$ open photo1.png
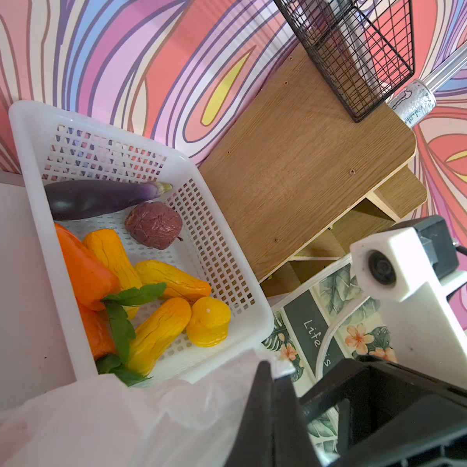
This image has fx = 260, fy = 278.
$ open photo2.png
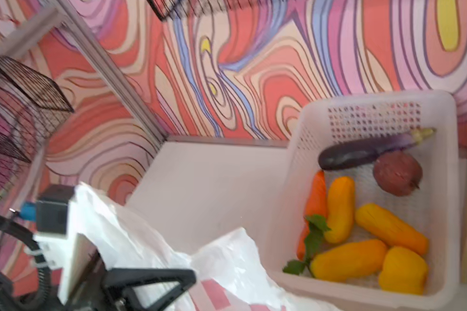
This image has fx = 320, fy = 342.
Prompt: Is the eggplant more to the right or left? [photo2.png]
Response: right

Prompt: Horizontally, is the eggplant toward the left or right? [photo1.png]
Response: left

